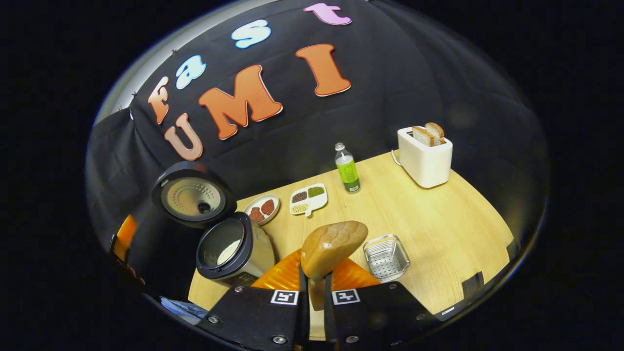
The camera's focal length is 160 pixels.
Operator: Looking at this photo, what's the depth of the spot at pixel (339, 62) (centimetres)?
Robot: Around 47.5cm.
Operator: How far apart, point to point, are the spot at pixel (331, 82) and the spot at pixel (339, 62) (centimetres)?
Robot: About 12.4cm, straight-line.
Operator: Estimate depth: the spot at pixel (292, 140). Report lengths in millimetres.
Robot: It's roughly 694mm from the lens.
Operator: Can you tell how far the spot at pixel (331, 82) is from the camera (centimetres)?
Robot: 53.7cm, roughly.
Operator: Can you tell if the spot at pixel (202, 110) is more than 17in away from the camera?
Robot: yes
